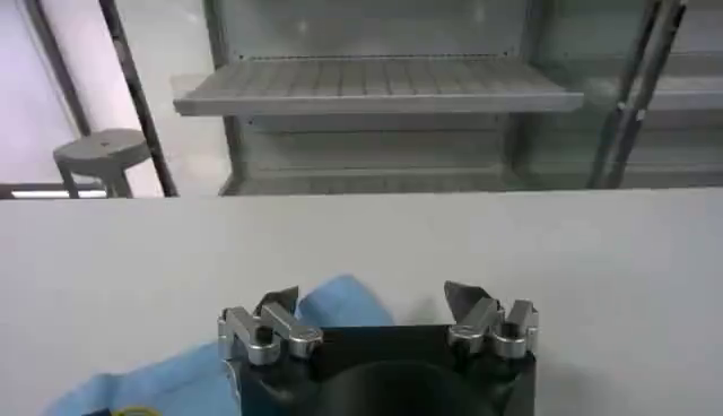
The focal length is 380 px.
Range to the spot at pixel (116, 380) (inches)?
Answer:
I'd estimate 7.3 inches.
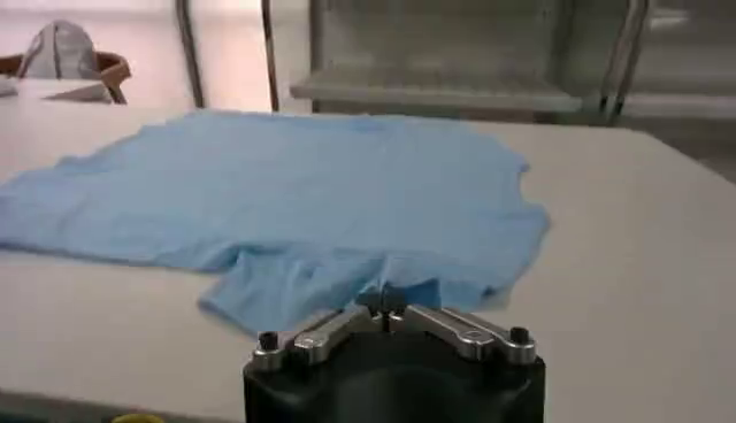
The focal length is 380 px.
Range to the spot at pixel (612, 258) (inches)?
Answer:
I'd estimate 12.8 inches.
